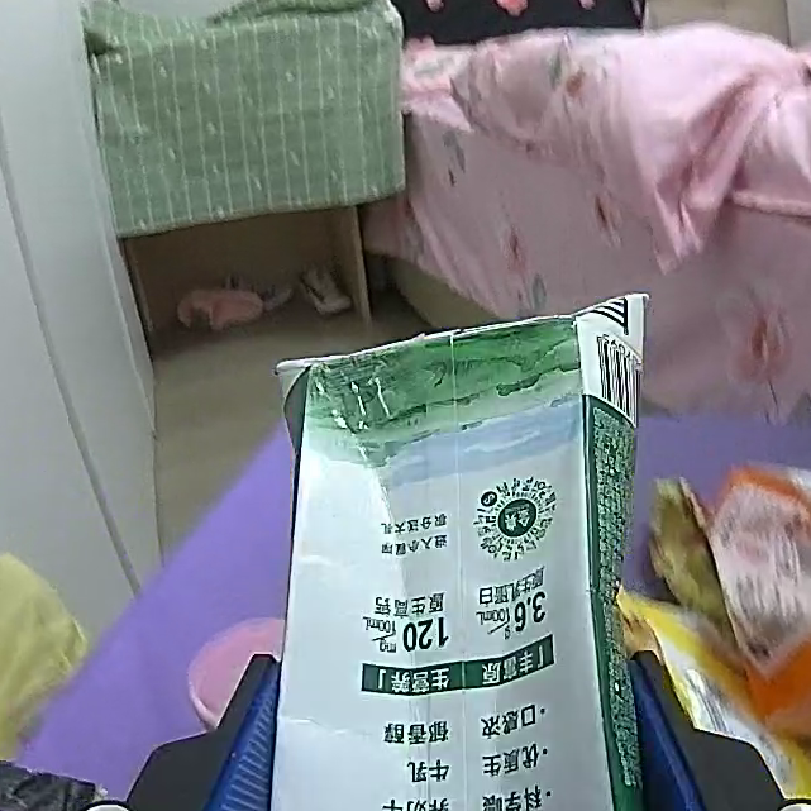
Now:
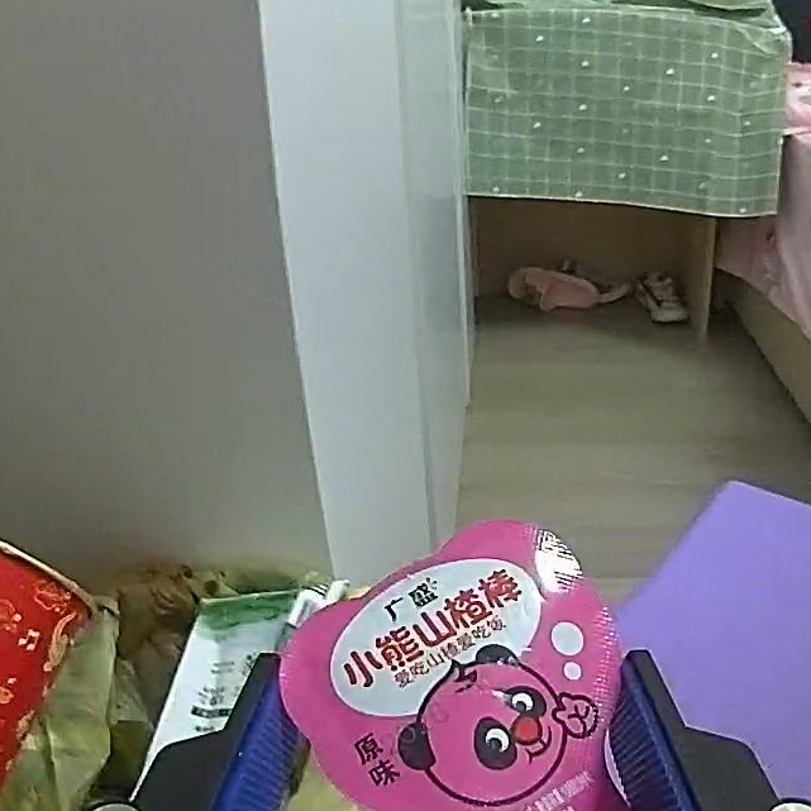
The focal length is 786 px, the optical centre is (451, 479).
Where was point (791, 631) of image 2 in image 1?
hidden
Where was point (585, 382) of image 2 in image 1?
[260, 386]
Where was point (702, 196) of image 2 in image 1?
[336, 186]
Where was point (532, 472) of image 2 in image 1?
[222, 478]
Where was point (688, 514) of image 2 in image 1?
hidden
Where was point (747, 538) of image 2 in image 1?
hidden
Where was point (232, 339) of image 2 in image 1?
out of view
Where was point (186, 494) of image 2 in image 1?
out of view
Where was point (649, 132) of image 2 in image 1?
[277, 137]
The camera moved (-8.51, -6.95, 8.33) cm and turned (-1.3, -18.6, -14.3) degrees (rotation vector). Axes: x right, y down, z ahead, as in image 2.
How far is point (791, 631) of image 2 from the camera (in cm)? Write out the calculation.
Match in image 1: hidden, so can't triangulate
Estimated depth ~ 35.7 cm
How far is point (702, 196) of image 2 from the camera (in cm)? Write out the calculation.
Match in image 1: (336, 186)
Lens distortion: too large to triangulate
Estimated depth ~ 155.7 cm
